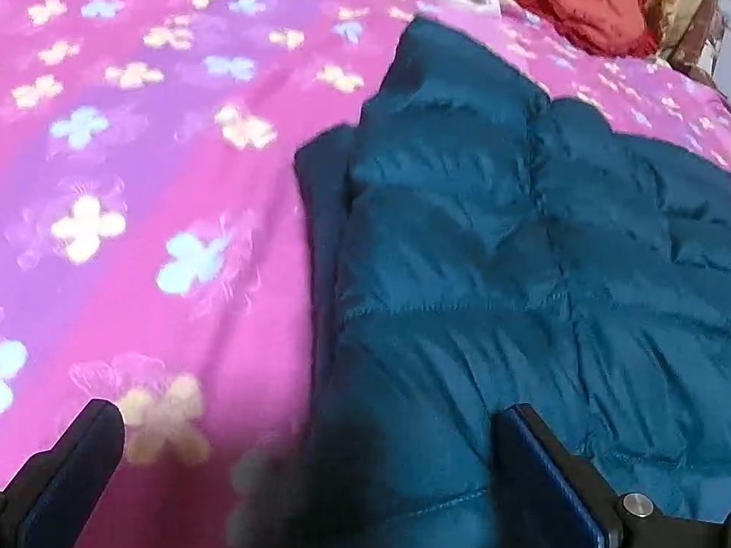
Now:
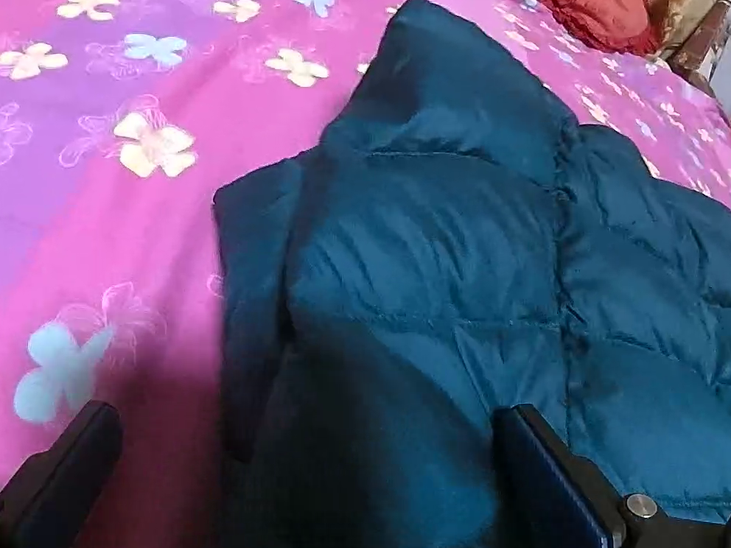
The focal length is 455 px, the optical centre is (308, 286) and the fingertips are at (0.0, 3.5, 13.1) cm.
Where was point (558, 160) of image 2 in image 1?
[528, 119]
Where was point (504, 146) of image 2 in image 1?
[489, 108]
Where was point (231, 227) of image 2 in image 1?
[307, 177]
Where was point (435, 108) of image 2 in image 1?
[431, 87]
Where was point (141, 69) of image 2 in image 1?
[224, 82]
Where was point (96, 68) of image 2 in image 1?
[188, 81]
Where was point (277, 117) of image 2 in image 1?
[330, 112]
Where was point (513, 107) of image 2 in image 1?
[494, 87]
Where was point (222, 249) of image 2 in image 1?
[304, 186]
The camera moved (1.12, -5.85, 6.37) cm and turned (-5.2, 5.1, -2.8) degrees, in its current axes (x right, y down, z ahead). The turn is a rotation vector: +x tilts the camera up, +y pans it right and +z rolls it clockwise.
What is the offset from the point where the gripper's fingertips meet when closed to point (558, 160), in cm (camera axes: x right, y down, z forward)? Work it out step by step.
In image 1: (528, 119)
Lens distortion: too large to triangulate
Depth by eye ≈ 15.3 cm
Right of the camera ≈ 9.7 cm
Down from the camera ≈ -4.9 cm
Offset = (right, down, depth) - fingertips = (9.7, -4.9, 15.3) - (0.0, 3.5, 13.1) = (9.7, -8.4, 2.2) cm
Between the fingers? no
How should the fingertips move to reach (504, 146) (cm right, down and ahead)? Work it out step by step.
In image 1: (489, 108)
Lens distortion: too large to triangulate
Depth by eye ≈ 14.6 cm
Right of the camera ≈ 7.0 cm
Down from the camera ≈ -5.0 cm
Offset = (right, down, depth) - fingertips = (7.0, -5.0, 14.6) - (0.0, 3.5, 13.1) = (7.0, -8.5, 1.5) cm
Between the fingers? no
